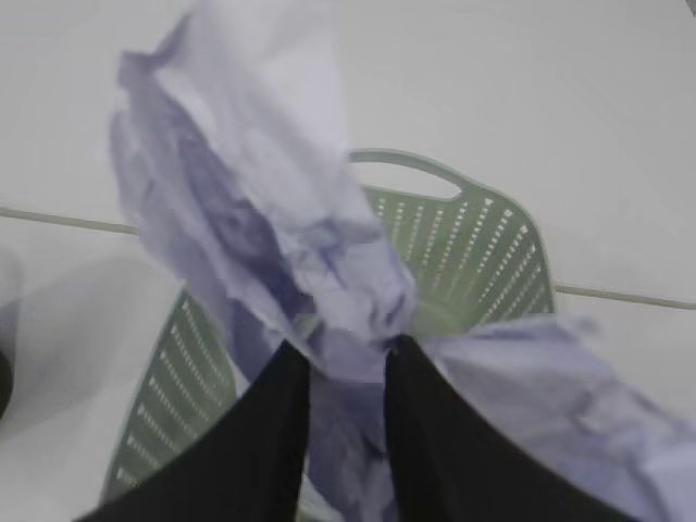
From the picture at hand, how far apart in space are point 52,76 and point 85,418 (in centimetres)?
30.5

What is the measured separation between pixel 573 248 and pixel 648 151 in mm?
129

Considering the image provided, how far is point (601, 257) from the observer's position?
0.357m

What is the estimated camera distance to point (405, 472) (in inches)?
3.85

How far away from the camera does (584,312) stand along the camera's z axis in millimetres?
328

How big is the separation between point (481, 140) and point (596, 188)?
3.62 inches

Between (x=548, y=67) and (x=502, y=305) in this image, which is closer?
(x=502, y=305)

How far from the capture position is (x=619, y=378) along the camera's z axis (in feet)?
0.984

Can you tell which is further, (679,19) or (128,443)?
(679,19)

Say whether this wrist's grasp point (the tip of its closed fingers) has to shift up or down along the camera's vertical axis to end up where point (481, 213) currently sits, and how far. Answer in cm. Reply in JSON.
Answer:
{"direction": "up", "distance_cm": 4.0}

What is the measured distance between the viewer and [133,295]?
32.2cm

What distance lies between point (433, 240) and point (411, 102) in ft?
0.598

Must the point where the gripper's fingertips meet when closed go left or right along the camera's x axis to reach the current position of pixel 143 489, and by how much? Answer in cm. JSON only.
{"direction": "left", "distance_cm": 2.4}

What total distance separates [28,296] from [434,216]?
0.242 meters

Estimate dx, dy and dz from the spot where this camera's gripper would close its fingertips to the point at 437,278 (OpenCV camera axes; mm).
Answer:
(54, -2, 201)

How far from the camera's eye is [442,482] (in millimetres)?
67

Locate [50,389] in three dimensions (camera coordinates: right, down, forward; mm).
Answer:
(-158, 78, 283)

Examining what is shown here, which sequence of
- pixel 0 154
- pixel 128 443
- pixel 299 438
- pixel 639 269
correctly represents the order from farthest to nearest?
1. pixel 0 154
2. pixel 639 269
3. pixel 128 443
4. pixel 299 438

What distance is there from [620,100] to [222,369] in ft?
1.310

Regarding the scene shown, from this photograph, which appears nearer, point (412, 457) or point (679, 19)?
point (412, 457)

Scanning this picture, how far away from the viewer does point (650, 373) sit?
30.3 cm

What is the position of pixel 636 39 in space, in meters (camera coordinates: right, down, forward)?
(0.277, -0.195, 0.521)

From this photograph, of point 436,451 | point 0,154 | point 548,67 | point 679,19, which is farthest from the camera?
point 679,19

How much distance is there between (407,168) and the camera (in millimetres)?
401

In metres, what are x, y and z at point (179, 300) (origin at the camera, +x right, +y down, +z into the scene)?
(-0.070, 0.025, 0.220)

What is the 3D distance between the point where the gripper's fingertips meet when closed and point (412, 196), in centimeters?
17.9

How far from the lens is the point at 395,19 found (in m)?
0.524
